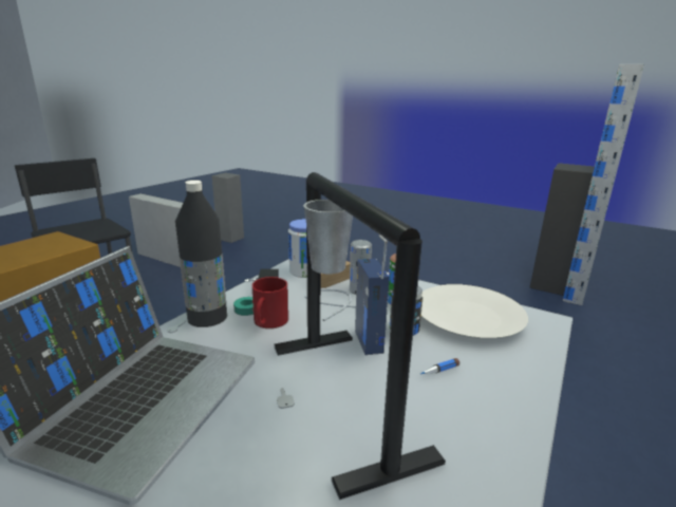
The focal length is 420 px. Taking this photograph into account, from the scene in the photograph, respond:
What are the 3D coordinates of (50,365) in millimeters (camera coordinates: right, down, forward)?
(-441, 173, 651)

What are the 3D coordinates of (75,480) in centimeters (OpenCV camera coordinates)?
(-34.2, 29.5, 55.3)

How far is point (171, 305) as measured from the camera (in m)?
2.653

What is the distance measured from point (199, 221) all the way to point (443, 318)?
0.576 meters

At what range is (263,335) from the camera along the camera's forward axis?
90.3 cm

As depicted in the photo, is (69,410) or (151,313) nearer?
(69,410)

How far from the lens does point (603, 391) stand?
1973 mm

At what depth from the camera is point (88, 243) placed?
1.869 metres

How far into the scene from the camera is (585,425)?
177.0cm

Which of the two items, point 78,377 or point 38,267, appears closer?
point 78,377

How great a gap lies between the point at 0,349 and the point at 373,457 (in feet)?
1.786

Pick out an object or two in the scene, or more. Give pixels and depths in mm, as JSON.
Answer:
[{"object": "box", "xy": [371, 305], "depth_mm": 803}, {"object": "bottle", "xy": [201, 259], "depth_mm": 870}, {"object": "plate", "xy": [472, 311], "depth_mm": 1012}, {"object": "marker", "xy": [443, 367], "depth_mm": 791}]

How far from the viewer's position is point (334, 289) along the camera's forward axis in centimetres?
110.2

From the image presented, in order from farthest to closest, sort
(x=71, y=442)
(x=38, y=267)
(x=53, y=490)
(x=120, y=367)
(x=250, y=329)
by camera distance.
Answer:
(x=38, y=267)
(x=250, y=329)
(x=120, y=367)
(x=71, y=442)
(x=53, y=490)

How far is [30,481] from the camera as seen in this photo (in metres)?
0.563

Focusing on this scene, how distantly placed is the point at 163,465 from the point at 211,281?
395 mm

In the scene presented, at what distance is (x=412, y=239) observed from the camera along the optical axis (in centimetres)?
46.1

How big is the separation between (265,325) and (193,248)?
0.735 feet
